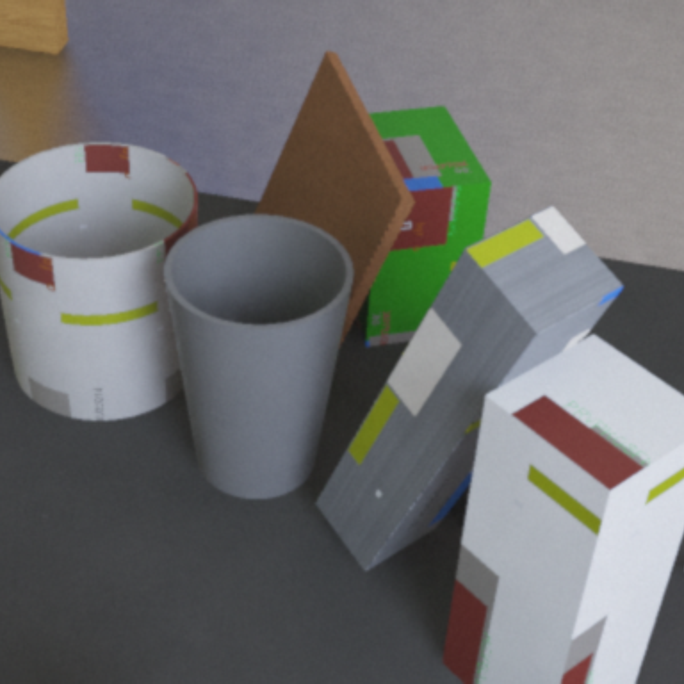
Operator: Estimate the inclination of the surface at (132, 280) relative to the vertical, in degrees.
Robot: 0
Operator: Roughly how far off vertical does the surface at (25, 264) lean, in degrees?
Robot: 0
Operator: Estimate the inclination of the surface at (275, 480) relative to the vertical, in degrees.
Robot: 6
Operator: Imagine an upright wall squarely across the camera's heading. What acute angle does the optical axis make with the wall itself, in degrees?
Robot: 50
